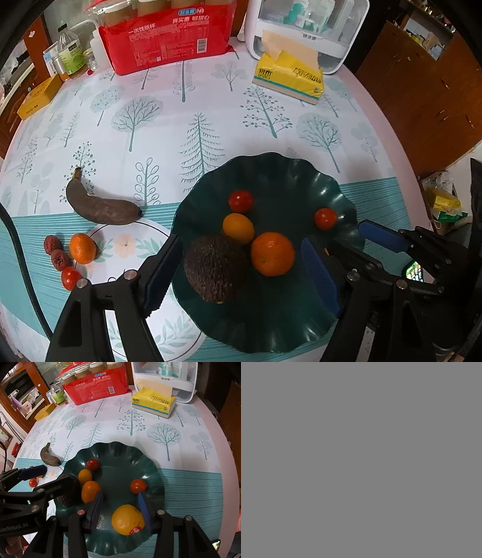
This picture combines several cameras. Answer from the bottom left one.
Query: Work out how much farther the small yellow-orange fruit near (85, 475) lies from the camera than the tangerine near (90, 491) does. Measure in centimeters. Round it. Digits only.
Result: 3
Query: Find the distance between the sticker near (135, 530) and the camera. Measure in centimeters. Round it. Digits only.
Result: 11
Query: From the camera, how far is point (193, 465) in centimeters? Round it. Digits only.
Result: 19
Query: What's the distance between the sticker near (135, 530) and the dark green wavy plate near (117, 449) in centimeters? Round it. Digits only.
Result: 16
